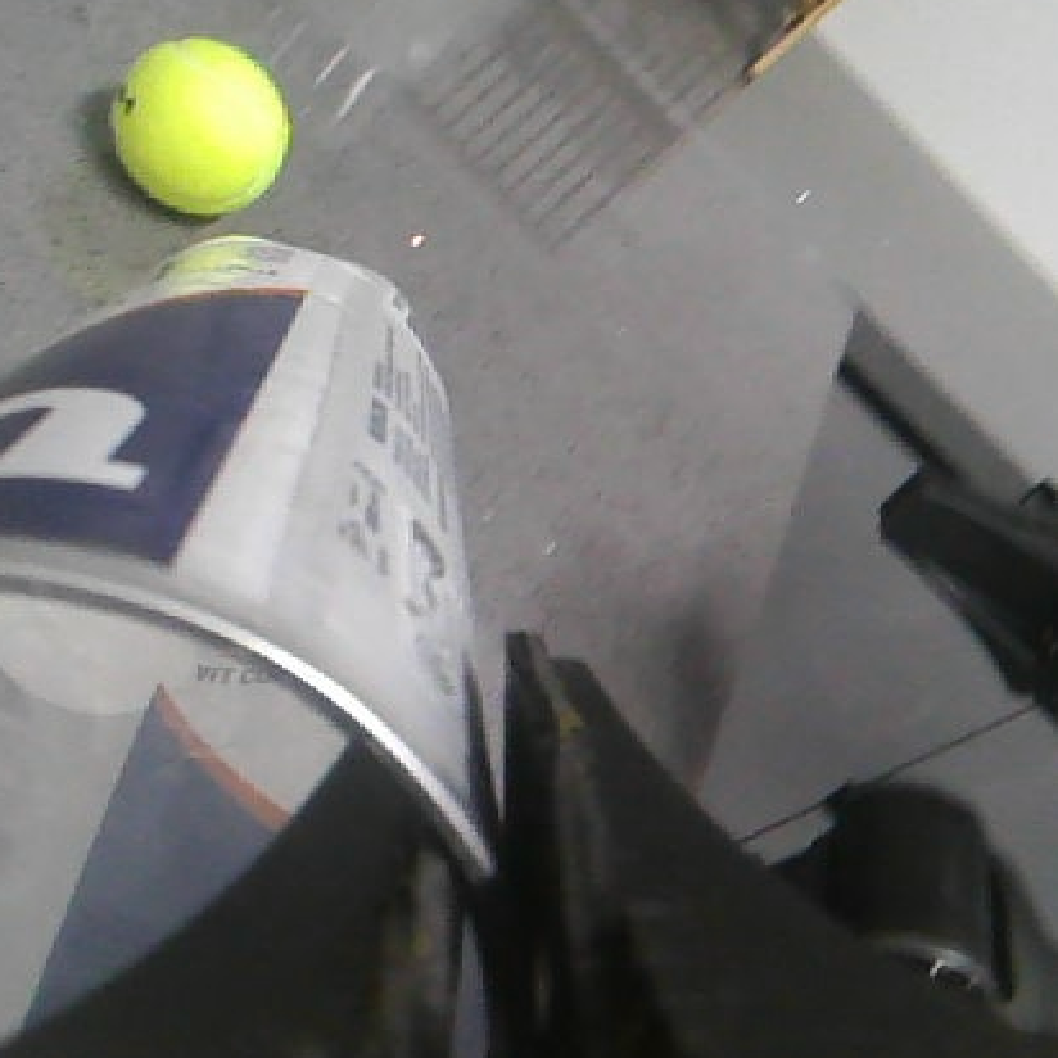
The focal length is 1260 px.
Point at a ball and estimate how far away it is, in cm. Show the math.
Location: (201, 119)
Endpoints: (137, 64), (264, 191)
Span in the image = sqrt((264 - 137)^2 + (191 - 64)^2) = 180 px
Real span: about 6.3 cm
Distance = focal length * real span / span in the image = 1260 * 6.3 / 180 = 44.1 cm
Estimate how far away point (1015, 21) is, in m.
1.238
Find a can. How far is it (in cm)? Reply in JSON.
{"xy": [247, 502], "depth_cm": 10.4}
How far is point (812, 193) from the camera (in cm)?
100.1
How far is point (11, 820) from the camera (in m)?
0.150
